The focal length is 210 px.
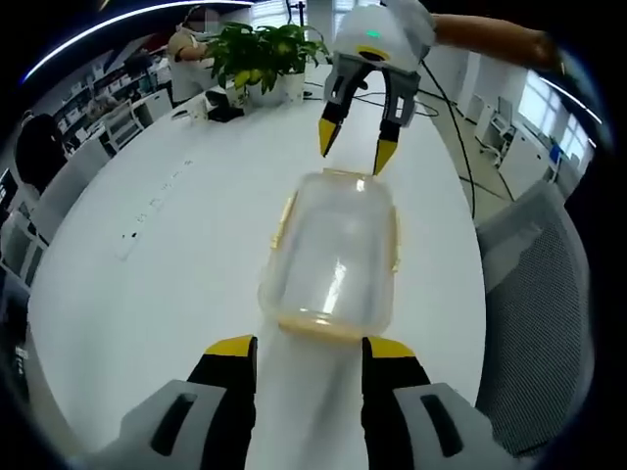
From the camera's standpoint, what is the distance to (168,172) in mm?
377

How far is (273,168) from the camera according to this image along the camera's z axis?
1.173ft

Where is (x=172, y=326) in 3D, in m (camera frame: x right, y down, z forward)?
(-0.169, 0.104, 0.199)

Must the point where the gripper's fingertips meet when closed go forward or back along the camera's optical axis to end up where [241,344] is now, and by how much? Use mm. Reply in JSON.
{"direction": "back", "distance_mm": 34}

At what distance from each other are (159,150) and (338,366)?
0.686 metres

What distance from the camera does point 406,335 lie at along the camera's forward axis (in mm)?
199

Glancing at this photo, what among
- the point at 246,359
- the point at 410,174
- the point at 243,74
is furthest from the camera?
the point at 243,74

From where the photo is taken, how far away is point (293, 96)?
1.777 feet

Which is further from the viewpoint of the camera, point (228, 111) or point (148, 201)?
point (228, 111)

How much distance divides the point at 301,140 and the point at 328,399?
0.458 meters

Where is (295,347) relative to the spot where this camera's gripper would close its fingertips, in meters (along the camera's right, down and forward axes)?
(-0.013, 0.059, 0.071)

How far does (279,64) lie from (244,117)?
8.04 inches

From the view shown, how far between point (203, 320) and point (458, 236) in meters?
0.387

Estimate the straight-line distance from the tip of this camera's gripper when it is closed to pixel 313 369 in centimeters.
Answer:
9.8

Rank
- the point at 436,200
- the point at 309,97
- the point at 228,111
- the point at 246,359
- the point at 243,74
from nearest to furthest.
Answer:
the point at 246,359, the point at 436,200, the point at 243,74, the point at 228,111, the point at 309,97

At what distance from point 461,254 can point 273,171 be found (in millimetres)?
345

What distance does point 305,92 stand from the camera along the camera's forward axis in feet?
2.046

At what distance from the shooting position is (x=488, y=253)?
0.264 meters

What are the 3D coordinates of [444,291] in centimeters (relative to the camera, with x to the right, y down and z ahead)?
(17.5, 6.5, 22.6)

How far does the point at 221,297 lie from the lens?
0.738ft

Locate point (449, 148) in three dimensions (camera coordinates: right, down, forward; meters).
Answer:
(1.771, -1.193, 2.017)

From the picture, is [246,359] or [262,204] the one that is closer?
[246,359]

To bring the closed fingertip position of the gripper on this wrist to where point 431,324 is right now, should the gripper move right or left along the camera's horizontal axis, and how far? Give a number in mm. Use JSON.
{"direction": "right", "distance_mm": 147}

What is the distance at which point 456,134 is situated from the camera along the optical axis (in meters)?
2.329

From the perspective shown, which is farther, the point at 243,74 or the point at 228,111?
the point at 228,111

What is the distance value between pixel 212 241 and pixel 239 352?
0.726ft

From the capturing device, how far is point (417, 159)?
393 mm
